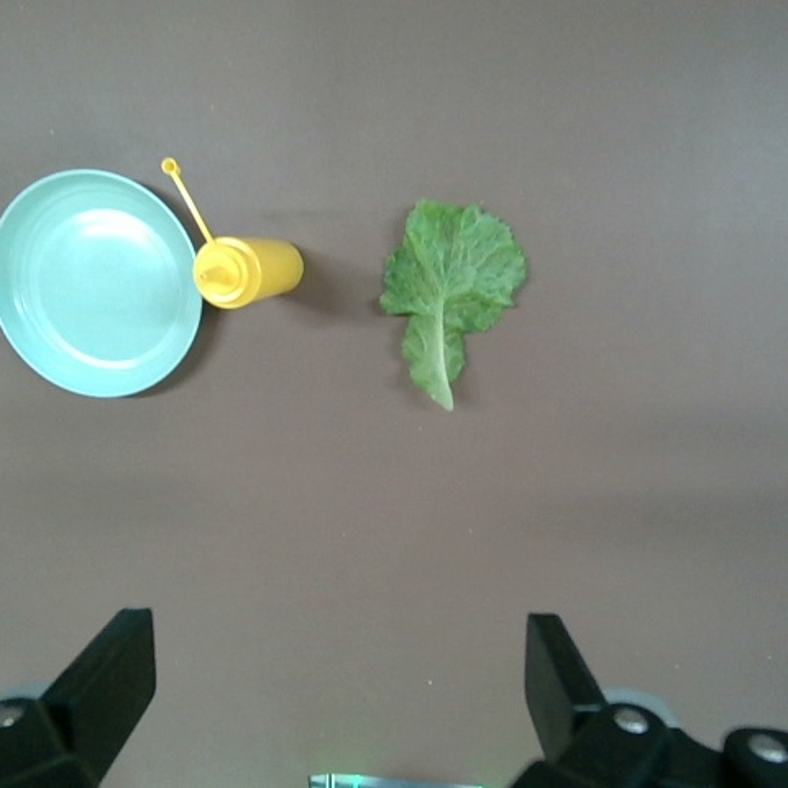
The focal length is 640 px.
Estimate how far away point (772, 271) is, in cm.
52.4
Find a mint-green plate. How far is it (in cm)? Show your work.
Pixel: (94, 294)
Edges: (77, 171), (109, 397)
Size in the image = sqrt((109 - 77)^2 + (397 - 171)^2) = 228 px
Real size: about 19.9 cm
Depth = focal length * real size / size in the image = 640 * 19.9 / 228 = 55.9 cm
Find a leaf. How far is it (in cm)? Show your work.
Pixel: (455, 271)
Edges: (404, 356), (487, 214)
Size in the image = sqrt((487 - 404)^2 + (356 - 214)^2) = 164 px
Real size: about 13.8 cm
Depth = focal length * real size / size in the image = 640 * 13.8 / 164 = 53.9 cm
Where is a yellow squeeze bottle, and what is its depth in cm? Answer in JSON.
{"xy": [240, 271], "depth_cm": 41.8}
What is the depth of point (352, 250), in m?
0.555
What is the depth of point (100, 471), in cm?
62.4
